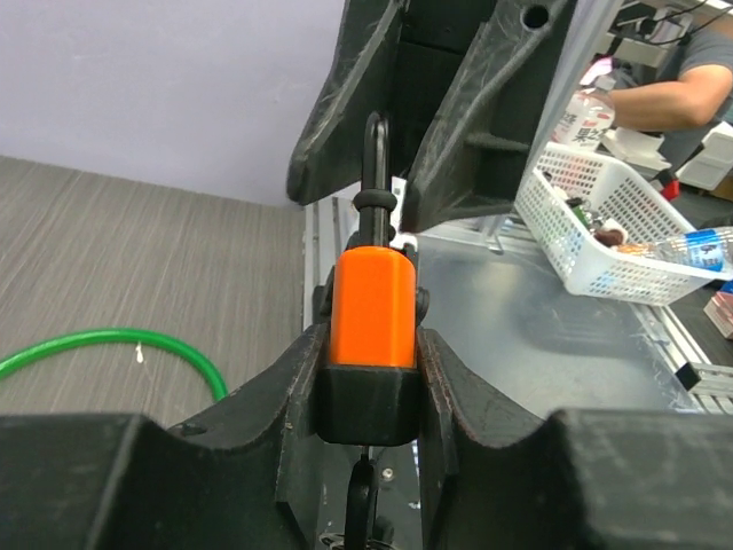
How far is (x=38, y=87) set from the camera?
605mm

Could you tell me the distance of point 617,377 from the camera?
62.1 centimetres

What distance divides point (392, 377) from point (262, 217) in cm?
60.4

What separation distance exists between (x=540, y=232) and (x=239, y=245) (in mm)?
476

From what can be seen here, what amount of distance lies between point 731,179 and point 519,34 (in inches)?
188.06

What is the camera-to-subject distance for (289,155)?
691 millimetres

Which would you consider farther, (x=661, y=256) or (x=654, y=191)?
(x=654, y=191)

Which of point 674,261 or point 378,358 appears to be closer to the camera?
point 378,358

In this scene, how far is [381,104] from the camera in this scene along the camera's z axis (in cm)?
18.2

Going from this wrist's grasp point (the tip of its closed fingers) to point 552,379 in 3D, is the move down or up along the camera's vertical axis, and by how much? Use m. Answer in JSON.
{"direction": "down", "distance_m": 0.106}

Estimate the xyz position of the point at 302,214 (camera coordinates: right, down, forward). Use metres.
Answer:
(-0.090, -0.086, 0.709)

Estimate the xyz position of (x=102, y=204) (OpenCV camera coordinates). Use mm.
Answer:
(-322, -86, 609)

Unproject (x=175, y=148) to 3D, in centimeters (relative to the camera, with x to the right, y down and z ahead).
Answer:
(-25.7, -17.1, 67.1)

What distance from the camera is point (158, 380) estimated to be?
1.466 ft

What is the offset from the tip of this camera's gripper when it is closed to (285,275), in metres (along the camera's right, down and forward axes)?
(-0.097, -0.018, 0.452)

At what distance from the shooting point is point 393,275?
4.13 inches

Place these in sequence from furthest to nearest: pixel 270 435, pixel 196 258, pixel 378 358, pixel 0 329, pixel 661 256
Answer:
1. pixel 661 256
2. pixel 196 258
3. pixel 0 329
4. pixel 378 358
5. pixel 270 435

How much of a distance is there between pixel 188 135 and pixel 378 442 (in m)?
0.65

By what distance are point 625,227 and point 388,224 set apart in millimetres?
914

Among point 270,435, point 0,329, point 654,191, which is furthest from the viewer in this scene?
point 654,191

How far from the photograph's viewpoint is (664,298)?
75.2cm

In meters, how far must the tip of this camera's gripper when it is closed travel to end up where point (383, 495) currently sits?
0.32

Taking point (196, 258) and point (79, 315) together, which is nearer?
point (79, 315)

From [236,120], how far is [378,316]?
2.018 ft

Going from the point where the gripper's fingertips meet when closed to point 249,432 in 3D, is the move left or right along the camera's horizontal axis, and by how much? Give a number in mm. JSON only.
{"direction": "left", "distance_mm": 17}

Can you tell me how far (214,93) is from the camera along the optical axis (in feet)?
2.06

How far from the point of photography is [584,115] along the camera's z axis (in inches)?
35.42
